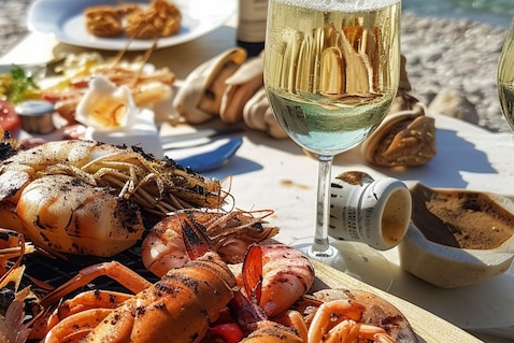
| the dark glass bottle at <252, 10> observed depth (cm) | 111.7 |
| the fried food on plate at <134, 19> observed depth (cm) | 120.9 |
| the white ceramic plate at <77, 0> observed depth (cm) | 131.3 |
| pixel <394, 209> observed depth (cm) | 80.1 |
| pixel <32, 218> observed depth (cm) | 76.6 |
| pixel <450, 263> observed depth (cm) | 78.4 |
